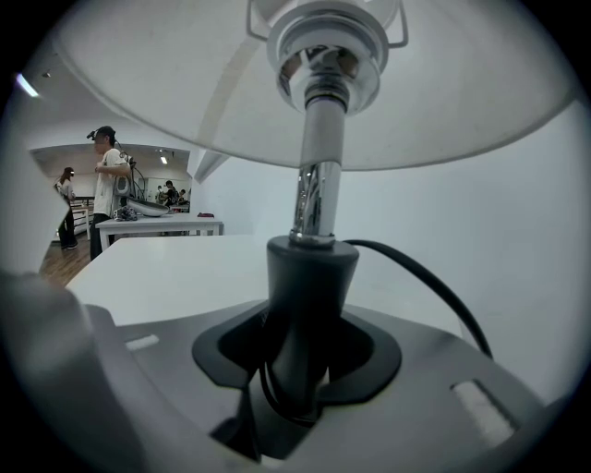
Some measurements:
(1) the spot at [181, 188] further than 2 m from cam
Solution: Yes
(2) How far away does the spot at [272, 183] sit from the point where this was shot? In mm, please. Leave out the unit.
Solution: 559
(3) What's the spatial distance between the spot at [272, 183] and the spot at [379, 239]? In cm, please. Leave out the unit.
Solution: 46
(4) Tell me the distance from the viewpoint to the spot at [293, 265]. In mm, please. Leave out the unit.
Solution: 62
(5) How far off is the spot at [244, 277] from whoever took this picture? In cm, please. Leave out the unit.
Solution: 26
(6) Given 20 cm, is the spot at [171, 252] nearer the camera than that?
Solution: No
